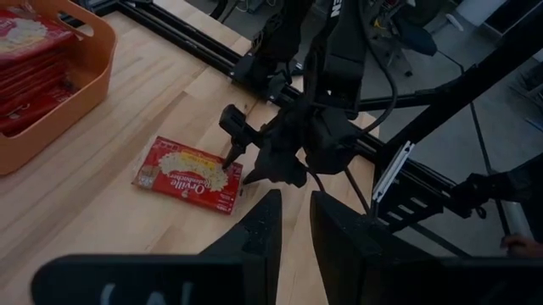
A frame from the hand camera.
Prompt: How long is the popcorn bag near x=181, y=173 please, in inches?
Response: 6.5 in

